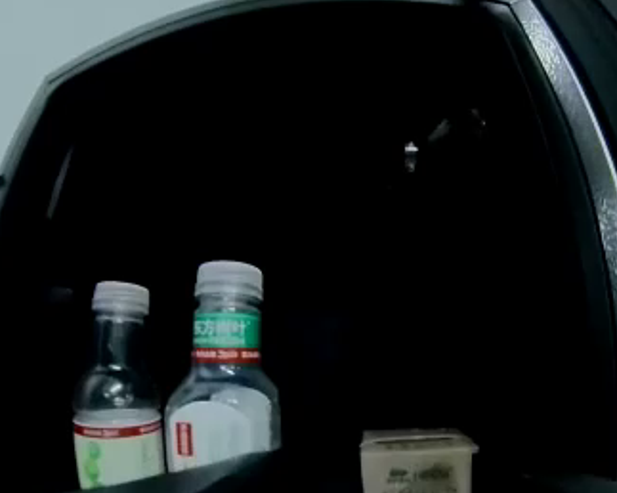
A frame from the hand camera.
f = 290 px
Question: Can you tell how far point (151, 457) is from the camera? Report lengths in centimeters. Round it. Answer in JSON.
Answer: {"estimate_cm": 15}

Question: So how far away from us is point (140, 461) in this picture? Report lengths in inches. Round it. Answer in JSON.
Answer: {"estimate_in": 6}

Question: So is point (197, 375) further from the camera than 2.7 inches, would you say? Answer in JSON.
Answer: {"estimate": true}

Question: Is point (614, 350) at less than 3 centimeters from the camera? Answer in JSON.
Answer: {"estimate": false}

